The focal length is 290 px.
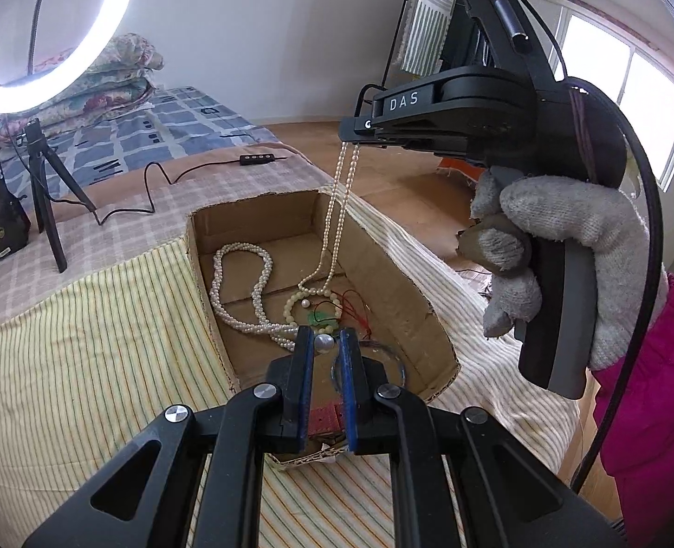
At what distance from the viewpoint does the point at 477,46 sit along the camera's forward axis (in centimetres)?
136.9

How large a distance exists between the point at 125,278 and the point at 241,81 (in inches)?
60.76

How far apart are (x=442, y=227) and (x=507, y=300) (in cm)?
111.1

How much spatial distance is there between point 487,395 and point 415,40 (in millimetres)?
1952

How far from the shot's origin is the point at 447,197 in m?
1.360

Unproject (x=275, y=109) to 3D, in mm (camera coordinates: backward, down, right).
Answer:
(-1579, -1043, -381)

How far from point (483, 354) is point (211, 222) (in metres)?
0.342

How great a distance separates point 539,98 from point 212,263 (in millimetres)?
312

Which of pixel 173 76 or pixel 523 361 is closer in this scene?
pixel 523 361

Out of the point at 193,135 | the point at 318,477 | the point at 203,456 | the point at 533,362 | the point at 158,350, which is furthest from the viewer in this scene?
the point at 193,135

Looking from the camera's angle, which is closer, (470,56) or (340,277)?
(340,277)

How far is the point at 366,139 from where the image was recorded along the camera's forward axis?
0.574 ft

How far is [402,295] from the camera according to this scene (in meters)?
0.268

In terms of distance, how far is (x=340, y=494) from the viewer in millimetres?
171

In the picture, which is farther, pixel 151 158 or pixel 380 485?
pixel 151 158

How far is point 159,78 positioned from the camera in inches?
38.61

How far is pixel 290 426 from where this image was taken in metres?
0.070

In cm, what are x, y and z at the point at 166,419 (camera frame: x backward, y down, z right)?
(-6.0, 4.0, -4.5)

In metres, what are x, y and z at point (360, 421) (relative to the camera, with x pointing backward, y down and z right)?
(-0.072, 0.041, 0.007)

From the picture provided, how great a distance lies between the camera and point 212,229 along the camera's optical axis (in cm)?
29.0

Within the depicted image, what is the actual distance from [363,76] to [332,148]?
856 millimetres

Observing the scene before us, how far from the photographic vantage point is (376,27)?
4.815ft

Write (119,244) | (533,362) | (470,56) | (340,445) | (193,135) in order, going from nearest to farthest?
(533,362), (340,445), (119,244), (193,135), (470,56)
